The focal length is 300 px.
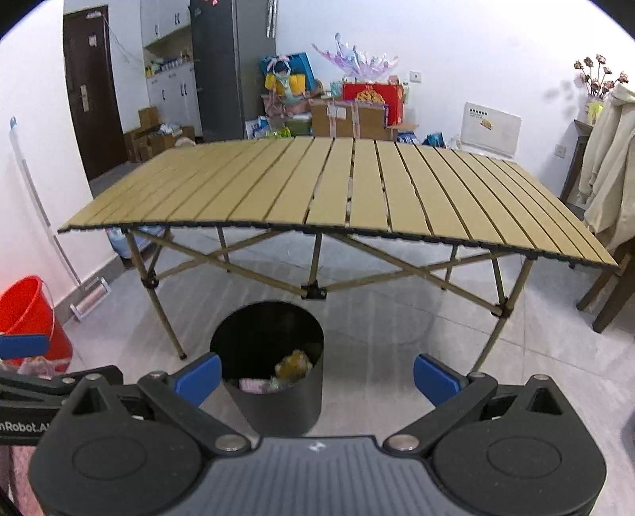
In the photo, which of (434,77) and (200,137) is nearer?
(434,77)

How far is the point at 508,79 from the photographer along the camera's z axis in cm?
135.2

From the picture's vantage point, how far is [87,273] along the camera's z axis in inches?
38.11

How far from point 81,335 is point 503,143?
2695 millimetres

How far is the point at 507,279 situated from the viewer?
41.79 inches

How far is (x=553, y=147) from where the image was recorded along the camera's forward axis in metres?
1.46

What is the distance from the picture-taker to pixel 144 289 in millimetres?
1052

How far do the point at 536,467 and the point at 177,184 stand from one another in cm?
69.1

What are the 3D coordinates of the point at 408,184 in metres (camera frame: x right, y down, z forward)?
(0.166, -0.193, 0.517)

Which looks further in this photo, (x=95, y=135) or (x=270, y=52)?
(x=95, y=135)

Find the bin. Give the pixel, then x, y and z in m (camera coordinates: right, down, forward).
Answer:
(274, 357), at (-0.112, 0.175, 0.710)

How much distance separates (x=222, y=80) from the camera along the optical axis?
1.86 meters

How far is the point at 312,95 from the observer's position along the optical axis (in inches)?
79.76

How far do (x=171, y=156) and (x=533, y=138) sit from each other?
2.23 meters

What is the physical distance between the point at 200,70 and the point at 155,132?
108.8 cm

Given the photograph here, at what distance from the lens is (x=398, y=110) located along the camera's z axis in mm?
1586

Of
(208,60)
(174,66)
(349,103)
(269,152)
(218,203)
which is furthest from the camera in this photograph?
(174,66)

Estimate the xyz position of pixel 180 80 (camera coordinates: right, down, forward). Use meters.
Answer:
(-1.465, -2.165, 2.281)
